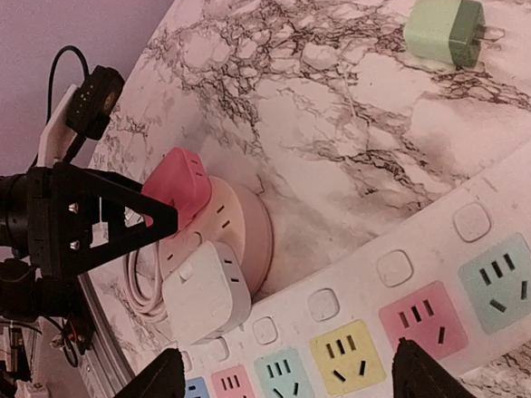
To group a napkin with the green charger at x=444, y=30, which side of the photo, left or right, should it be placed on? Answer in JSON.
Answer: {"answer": "right"}
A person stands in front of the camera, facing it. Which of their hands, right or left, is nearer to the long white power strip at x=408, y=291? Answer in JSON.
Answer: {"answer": "left"}
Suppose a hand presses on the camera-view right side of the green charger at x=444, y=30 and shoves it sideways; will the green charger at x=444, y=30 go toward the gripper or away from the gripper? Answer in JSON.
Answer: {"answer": "toward the gripper"}
